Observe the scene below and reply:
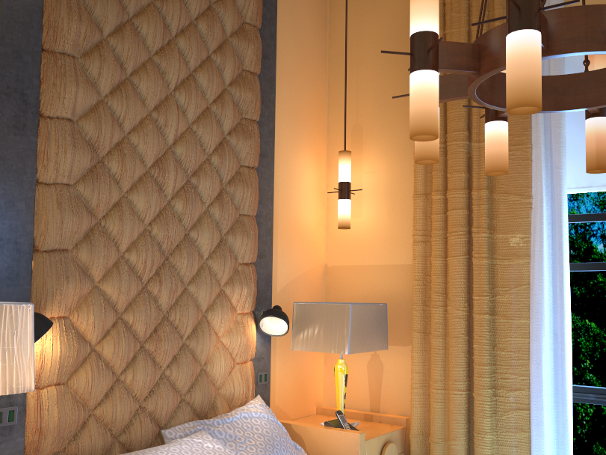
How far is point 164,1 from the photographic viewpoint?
349 centimetres

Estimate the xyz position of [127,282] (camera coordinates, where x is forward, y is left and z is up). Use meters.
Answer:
(3.17, 0.84, -0.26)

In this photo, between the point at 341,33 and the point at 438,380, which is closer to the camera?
the point at 438,380

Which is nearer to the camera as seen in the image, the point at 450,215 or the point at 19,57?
the point at 19,57

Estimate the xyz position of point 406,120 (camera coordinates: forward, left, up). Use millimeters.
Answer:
(4564, -705, 732)

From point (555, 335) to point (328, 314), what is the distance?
1.31m

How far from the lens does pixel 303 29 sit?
473 cm

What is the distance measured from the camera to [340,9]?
496 centimetres

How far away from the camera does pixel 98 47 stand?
3.13m

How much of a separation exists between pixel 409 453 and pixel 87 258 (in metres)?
2.49

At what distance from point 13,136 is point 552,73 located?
2960 millimetres

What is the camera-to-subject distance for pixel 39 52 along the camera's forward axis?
9.51ft

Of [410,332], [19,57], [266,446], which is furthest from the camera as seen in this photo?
[410,332]

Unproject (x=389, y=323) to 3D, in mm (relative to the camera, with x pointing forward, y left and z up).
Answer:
(4485, -589, -653)

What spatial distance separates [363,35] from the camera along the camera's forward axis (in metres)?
4.82

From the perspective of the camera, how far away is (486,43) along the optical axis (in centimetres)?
203

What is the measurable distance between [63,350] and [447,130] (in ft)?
8.53

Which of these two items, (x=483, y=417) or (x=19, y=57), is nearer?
(x=19, y=57)

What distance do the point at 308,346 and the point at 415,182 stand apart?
1246 millimetres

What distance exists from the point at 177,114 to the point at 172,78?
0.64ft

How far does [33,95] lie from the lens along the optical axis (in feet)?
9.39

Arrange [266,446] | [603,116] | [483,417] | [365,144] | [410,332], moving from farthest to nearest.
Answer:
[365,144] > [410,332] > [483,417] > [266,446] > [603,116]

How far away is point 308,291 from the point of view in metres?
4.63
